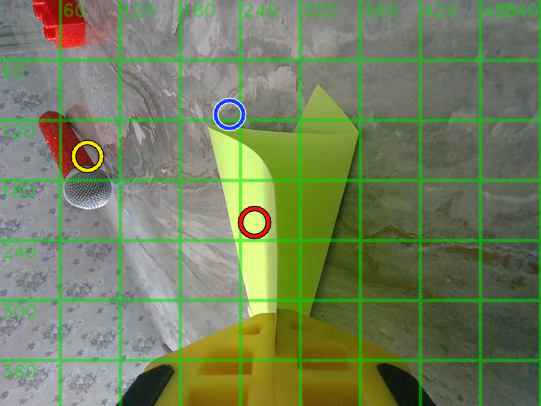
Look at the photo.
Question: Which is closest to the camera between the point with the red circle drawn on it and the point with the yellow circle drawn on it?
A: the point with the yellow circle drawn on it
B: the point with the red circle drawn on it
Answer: B

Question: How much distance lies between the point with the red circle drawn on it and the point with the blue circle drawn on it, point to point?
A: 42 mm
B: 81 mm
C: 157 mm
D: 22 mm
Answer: A

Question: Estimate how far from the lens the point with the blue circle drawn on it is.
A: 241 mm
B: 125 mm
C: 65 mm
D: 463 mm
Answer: B

